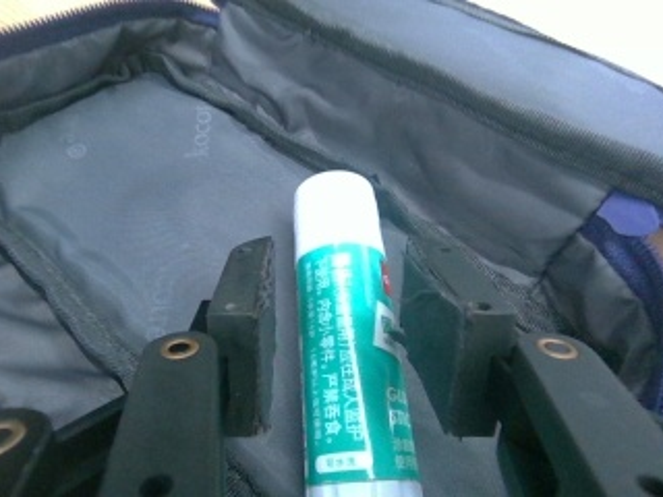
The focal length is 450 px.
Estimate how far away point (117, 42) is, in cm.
17.0
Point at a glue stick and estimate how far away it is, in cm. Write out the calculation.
Position in the image: (361, 462)
Endpoints: (302, 337), (391, 333)
Apparent size = √((391 − 302)² + (337 − 333)²) = 89 px
Real size ≈ 1.8 cm
Distance from the camera = focal length × real size ÷ apparent size = 450 × 1.8 ÷ 89 = 9.1 cm
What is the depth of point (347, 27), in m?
0.154
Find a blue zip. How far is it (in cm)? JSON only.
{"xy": [11, 42], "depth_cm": 14.6}
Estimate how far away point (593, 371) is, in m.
0.063
